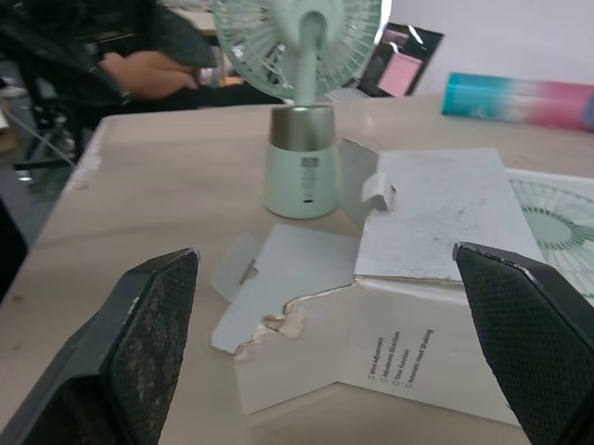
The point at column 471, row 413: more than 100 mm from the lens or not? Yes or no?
yes
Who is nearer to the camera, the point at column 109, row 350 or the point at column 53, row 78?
the point at column 109, row 350
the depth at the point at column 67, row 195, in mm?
around 374 mm
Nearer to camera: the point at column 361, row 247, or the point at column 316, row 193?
the point at column 361, row 247
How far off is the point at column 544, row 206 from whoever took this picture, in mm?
around 210 mm
